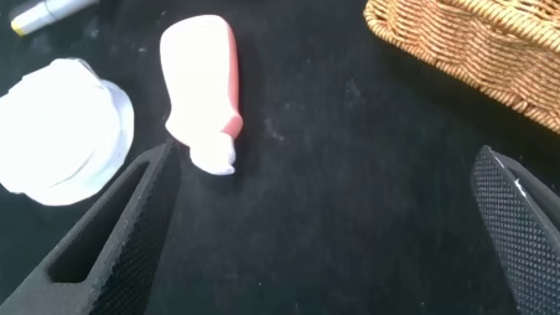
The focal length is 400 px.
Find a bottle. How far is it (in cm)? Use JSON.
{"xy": [197, 41], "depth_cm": 28.1}
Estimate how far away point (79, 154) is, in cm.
26.6
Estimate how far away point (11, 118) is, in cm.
28.4
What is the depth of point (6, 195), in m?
0.303
